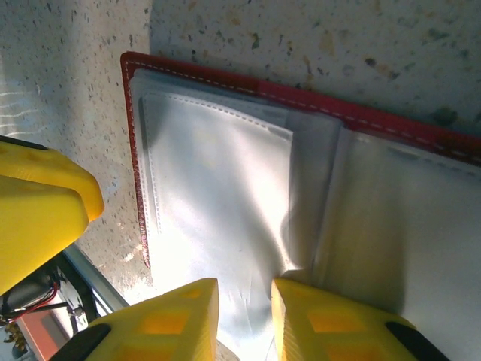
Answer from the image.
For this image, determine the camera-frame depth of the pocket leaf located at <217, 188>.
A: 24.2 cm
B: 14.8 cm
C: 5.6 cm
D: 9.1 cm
D
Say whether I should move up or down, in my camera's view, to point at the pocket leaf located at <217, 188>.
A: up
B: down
A
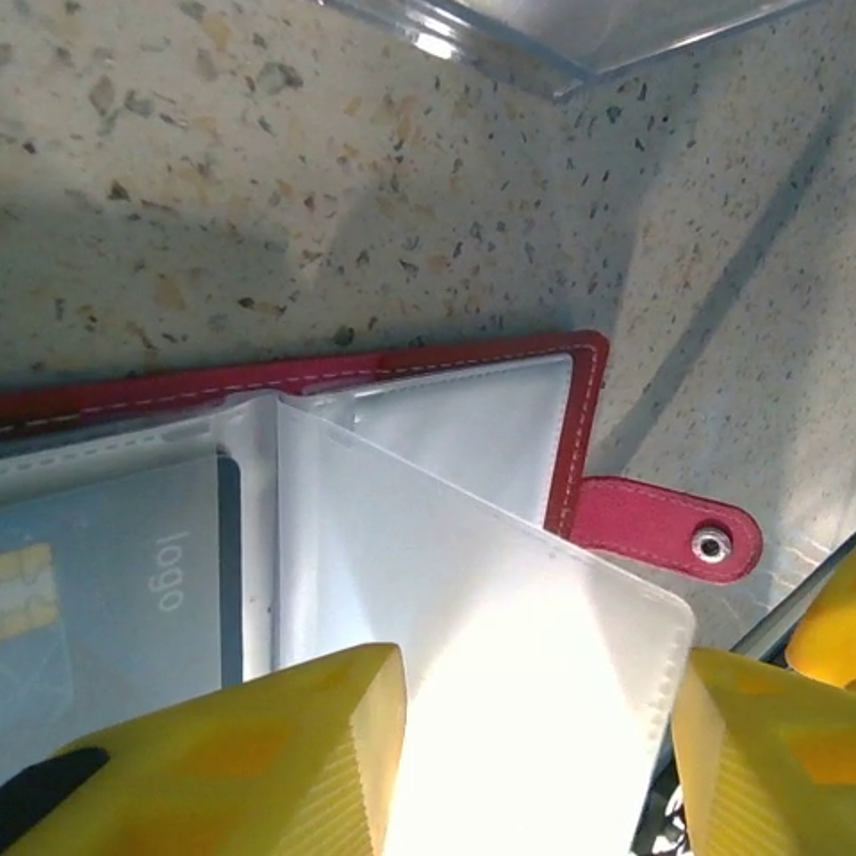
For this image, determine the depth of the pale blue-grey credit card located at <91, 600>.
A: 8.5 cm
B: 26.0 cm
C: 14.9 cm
A
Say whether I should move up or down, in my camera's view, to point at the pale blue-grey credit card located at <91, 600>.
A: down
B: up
B
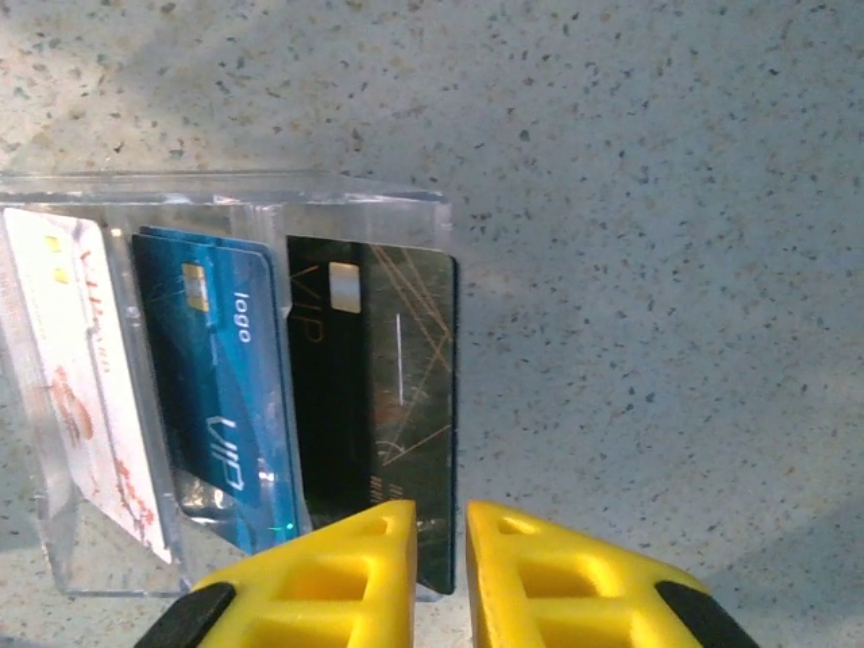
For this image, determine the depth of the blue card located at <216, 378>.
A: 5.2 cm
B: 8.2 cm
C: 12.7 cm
C
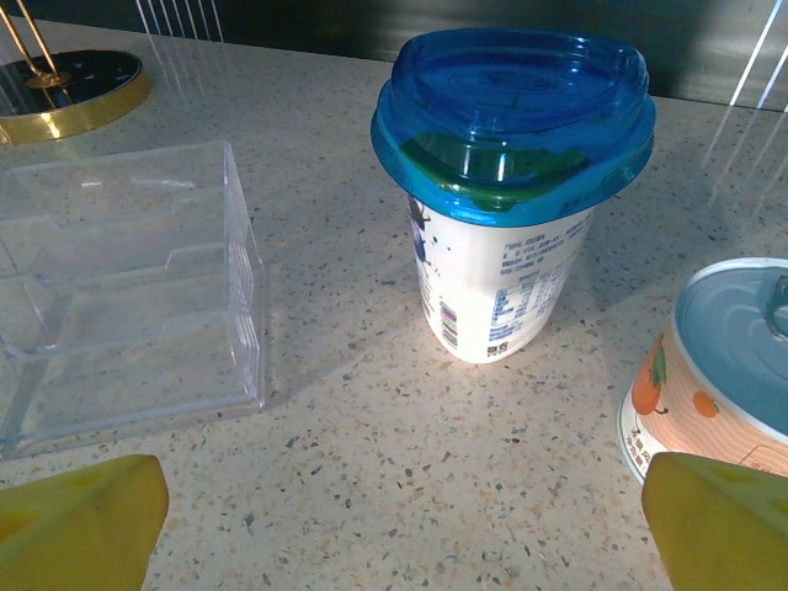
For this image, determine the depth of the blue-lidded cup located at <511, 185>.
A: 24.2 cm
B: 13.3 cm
B
